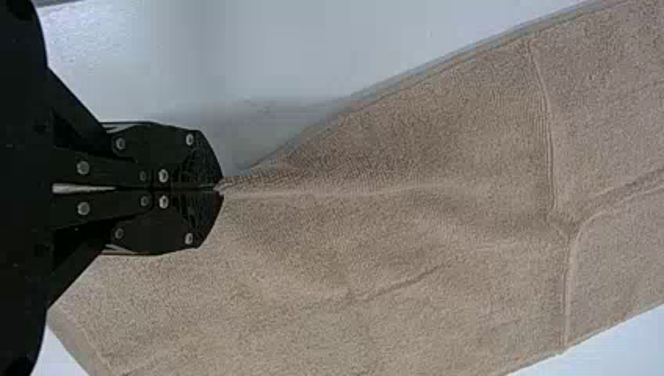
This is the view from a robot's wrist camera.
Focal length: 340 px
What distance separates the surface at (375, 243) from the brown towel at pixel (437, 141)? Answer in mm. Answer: 89
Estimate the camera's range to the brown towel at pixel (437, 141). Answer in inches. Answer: 10
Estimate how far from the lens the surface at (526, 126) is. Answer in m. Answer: 0.26
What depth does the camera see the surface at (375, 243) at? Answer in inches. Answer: 10
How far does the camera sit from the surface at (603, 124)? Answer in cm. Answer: 28
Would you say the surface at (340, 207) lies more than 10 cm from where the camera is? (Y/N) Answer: Y
